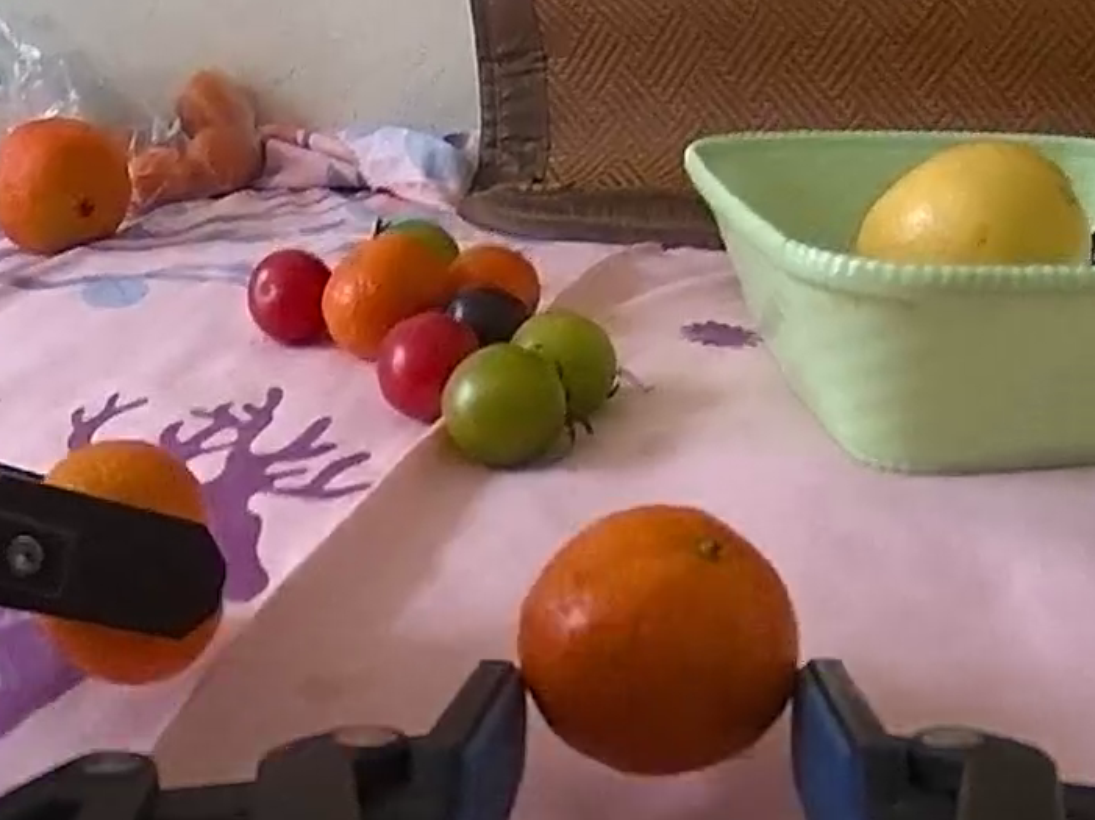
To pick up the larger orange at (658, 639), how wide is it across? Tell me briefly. Something like 3.3 centimeters.
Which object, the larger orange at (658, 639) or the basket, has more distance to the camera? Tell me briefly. the basket
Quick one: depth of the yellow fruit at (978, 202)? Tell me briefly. About 28.3 centimeters.
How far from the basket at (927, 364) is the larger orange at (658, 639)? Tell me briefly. Somewhere around 13.1 centimeters.
